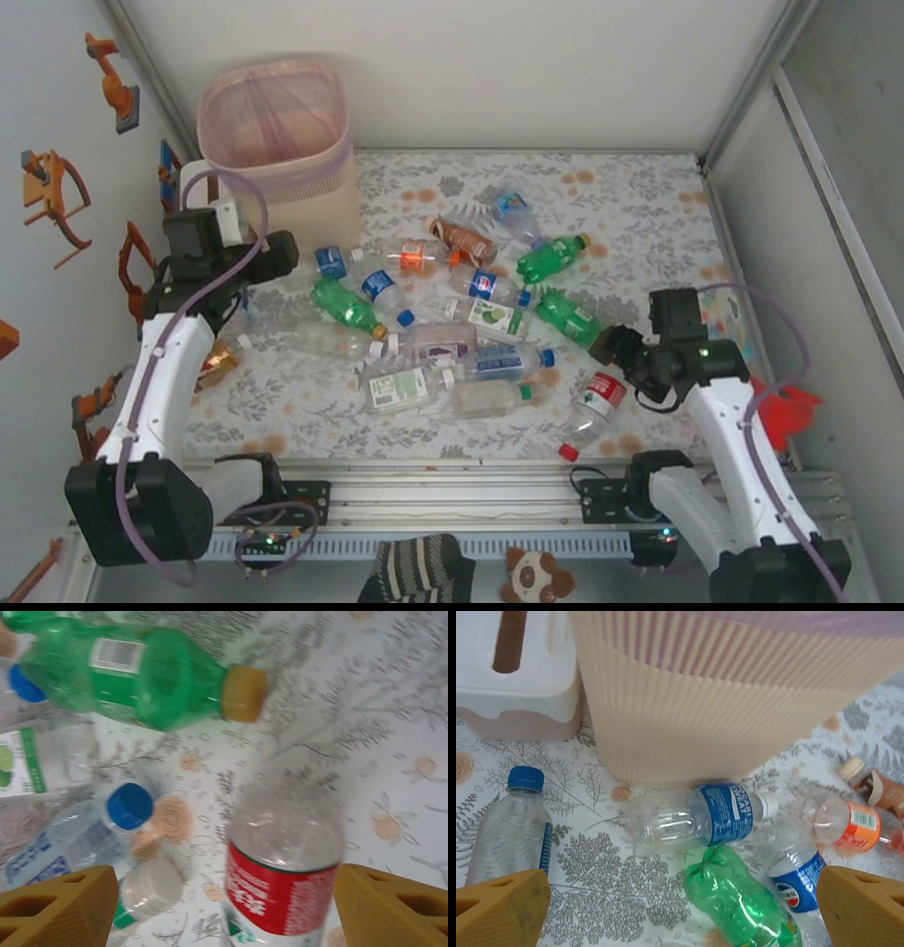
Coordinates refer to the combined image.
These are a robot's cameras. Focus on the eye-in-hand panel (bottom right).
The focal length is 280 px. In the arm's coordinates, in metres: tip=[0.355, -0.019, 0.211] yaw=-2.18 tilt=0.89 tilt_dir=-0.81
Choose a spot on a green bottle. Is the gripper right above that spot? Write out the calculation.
Green bottle: pixel (743, 902)
Where the gripper would land: (635, 897)
Gap right in the picture ≈ 0.089 m
Gap up in the picture ≈ -0.007 m
Picture right, in the arm's axes = (cos(yaw), sin(yaw)) = (cos(-2.18), sin(-2.18)) = (-0.572, -0.820)
Picture up, in the arm's axes = (-sin(yaw), cos(yaw)) = (0.820, -0.572)
Move = gap right × picture right + gap up × picture up = 0.089 × (-0.572, -0.820) + (-0.007) × (0.820, -0.572) = (-0.057, -0.069) m
New position = tip + move = (0.355, -0.019) + (-0.057, -0.069) = (0.298, -0.088) m
Distance to move = √((-0.057)² + (-0.069)²) = 0.089 m
Lined up (within 0.02 m)? 0.089 ≥ 0.02, so no
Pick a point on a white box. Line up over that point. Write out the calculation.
White box: pixel (516, 673)
Where the gripper would land: (635, 897)
Gap right in the picture ≈ -0.124 m
Gap up in the picture ≈ 0.184 m
Picture right, in the arm's axes = (cos(yaw), sin(yaw)) = (cos(-2.18), sin(-2.18)) = (-0.572, -0.820)
Picture up, in the arm's axes = (-sin(yaw), cos(yaw)) = (0.820, -0.572)
Move = gap right × picture right + gap up × picture up = -0.124 × (-0.572, -0.820) + 0.184 × (0.820, -0.572) = (0.222, -0.004) m
New position = tip + move = (0.355, -0.019) + (0.222, -0.004) = (0.577, -0.023) m
Distance to move = √(0.222² + (-0.004)²) = 0.222 m
Lined up before moving (within 0.02 m)? 0.222 ≥ 0.02, so no
